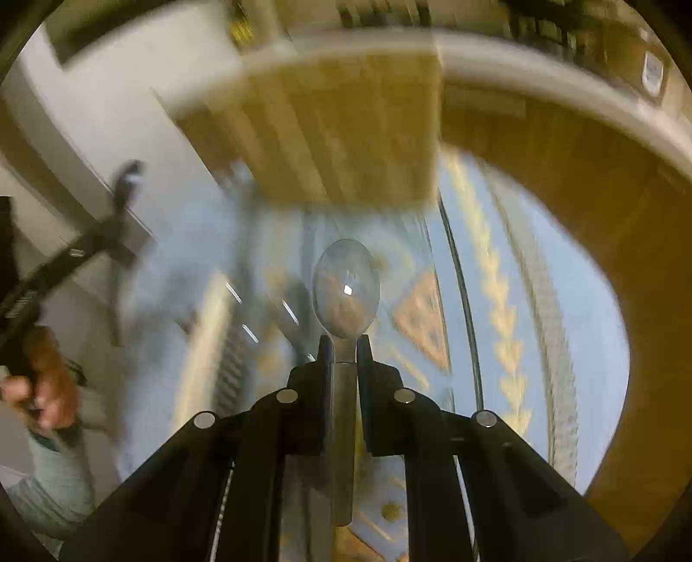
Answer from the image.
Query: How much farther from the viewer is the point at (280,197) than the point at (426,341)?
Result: 7.6 centimetres
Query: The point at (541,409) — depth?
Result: 14.9 centimetres
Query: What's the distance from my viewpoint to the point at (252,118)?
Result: 17.4 centimetres
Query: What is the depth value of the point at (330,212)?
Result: 26.9 centimetres
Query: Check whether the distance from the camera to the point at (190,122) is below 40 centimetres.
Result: No
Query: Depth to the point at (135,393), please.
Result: 22.5 centimetres
